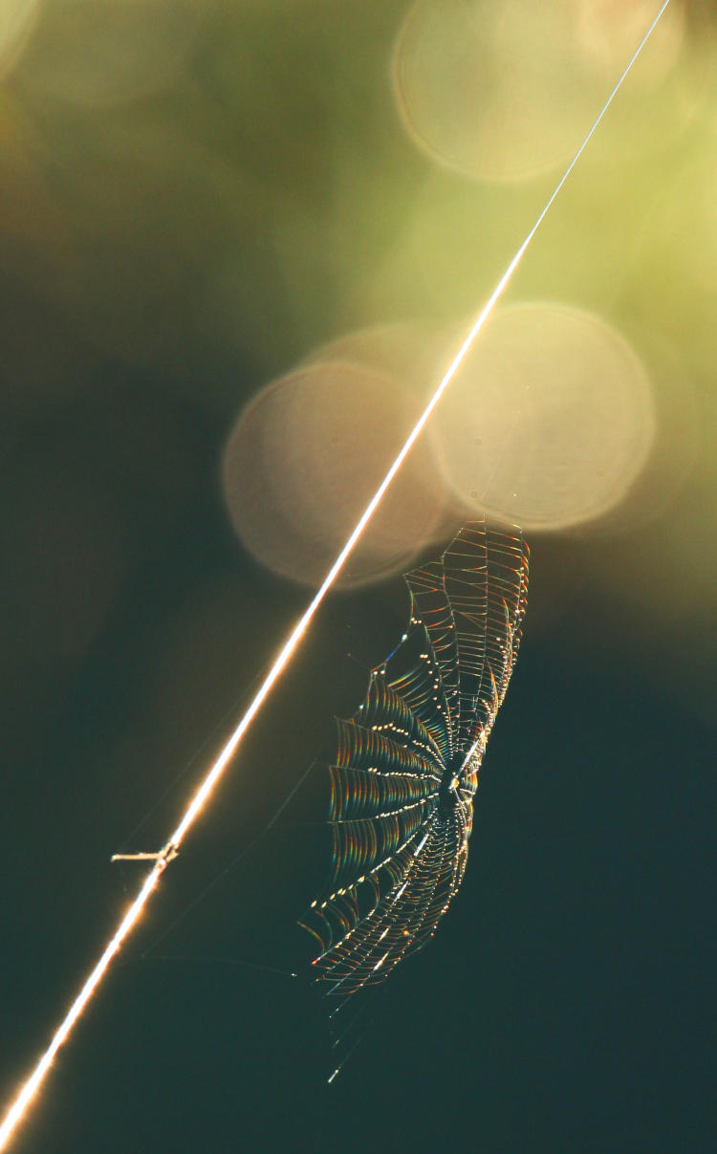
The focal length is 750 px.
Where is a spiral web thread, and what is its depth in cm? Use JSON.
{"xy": [420, 759], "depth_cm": 21.2}
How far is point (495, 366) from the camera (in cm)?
21.3
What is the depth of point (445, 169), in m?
0.195
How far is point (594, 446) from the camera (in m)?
0.229
